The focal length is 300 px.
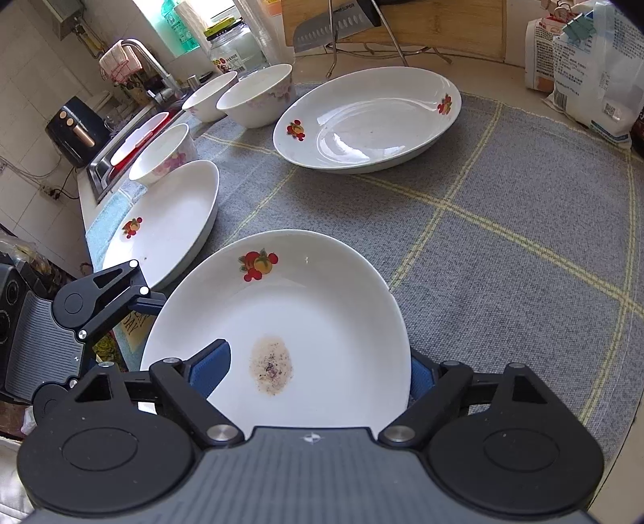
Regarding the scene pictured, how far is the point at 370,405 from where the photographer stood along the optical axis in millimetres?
125

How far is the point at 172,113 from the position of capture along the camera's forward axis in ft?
2.100

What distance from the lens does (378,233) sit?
202 millimetres

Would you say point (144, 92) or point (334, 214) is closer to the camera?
point (334, 214)

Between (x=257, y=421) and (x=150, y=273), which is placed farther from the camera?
(x=150, y=273)

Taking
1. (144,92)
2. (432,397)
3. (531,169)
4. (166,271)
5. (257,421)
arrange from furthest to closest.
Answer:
(144,92), (166,271), (531,169), (257,421), (432,397)

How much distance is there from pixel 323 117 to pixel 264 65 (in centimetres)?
36.4

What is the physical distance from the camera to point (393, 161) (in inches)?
7.72

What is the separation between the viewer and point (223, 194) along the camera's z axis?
30.5cm

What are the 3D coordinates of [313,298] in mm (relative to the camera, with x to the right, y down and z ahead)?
(1, 13, 179)

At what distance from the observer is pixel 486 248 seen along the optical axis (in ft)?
0.537

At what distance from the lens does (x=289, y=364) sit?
168 mm

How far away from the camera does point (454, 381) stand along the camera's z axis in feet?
0.260

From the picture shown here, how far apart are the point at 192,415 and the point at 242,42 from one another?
63.9 centimetres

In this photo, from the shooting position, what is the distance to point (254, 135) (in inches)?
13.78

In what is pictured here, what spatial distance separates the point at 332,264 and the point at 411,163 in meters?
0.125

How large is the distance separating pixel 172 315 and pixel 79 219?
2.071 meters

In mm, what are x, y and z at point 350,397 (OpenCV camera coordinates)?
(19, 59, 137)

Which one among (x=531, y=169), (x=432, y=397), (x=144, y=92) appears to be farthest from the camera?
(x=144, y=92)

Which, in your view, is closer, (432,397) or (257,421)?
(432,397)

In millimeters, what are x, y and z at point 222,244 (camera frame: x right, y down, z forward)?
(-81, -29, 263)

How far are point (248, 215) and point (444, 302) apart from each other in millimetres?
187

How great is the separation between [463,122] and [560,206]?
0.402 feet
